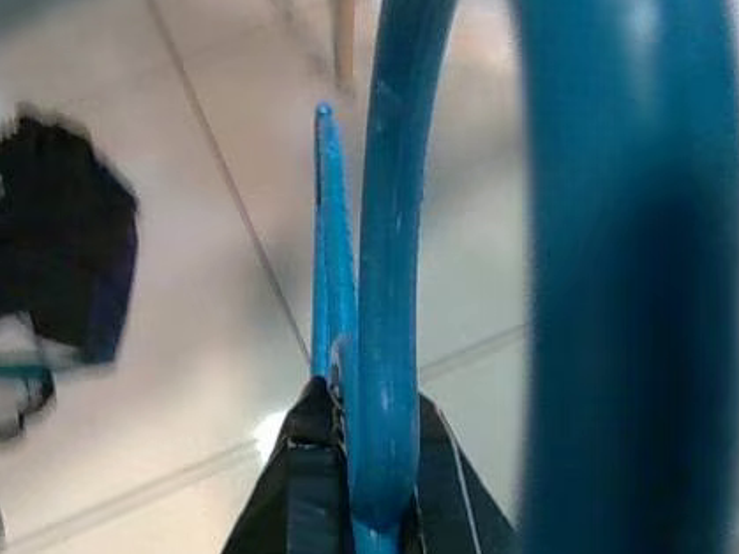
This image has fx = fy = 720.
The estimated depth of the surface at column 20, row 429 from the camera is 0.73m.
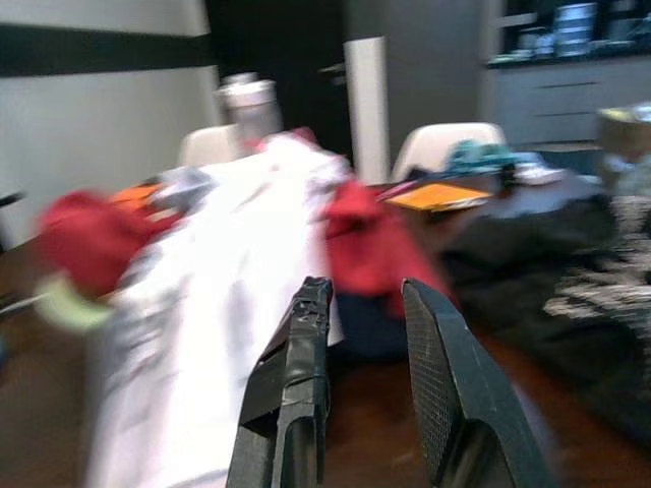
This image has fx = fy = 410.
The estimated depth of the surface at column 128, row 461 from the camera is 0.23m.
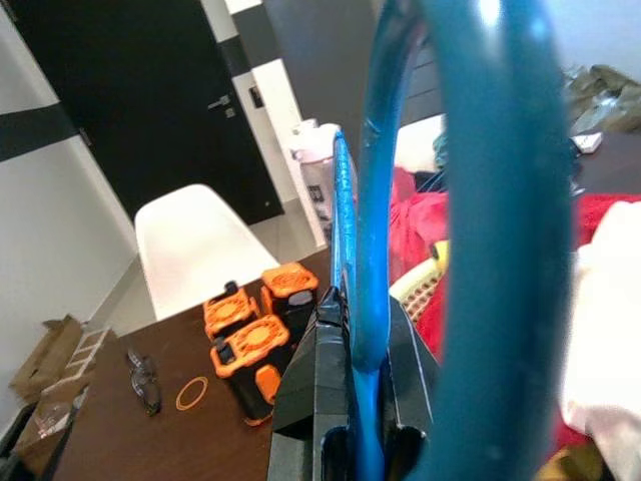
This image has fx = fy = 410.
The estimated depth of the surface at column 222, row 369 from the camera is 0.41m.
